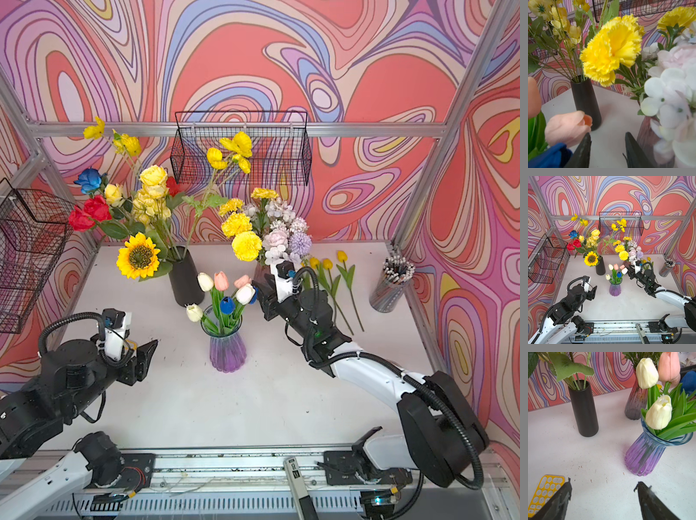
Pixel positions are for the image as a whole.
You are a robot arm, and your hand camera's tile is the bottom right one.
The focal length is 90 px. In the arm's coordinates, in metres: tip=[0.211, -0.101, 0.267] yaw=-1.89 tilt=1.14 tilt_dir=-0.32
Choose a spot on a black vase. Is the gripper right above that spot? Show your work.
Black vase: at (584, 410)
Spot straight below the gripper: (602, 505)
Error right in the picture ≈ -0.065 m
Error up in the picture ≈ 0.247 m
Picture right, in the arm's axes = (cos(yaw), sin(yaw)) = (cos(-1.89), sin(-1.89)) = (-0.314, -0.949)
Picture up, in the arm's axes = (-sin(yaw), cos(yaw)) = (0.949, -0.314)
Move = error right · picture right + error up · picture up = -0.065 · (-0.314, -0.949) + 0.247 · (0.949, -0.314) = (0.255, -0.016) m
New position = tip + move = (0.211, -0.101) + (0.255, -0.016) = (0.466, -0.117) m
Distance to move = √(0.255² + (-0.016)²) = 0.256 m
Lined up (within 0.02 m)? 0.256 ≥ 0.02, so no
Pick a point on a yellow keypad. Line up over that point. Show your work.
Yellow keypad: at (547, 491)
Spot straight below the gripper: (602, 505)
Error right in the picture ≈ -0.186 m
Error up in the picture ≈ 0.034 m
Picture right, in the arm's axes = (cos(yaw), sin(yaw)) = (cos(-1.89), sin(-1.89)) = (-0.314, -0.949)
Picture up, in the arm's axes = (-sin(yaw), cos(yaw)) = (0.949, -0.314)
Move = error right · picture right + error up · picture up = -0.186 · (-0.314, -0.949) + 0.034 · (0.949, -0.314) = (0.091, 0.166) m
New position = tip + move = (0.211, -0.101) + (0.091, 0.166) = (0.302, 0.065) m
Distance to move = √(0.091² + 0.166²) = 0.189 m
Lined up before the move (within 0.02 m)? 0.189 ≥ 0.02, so no
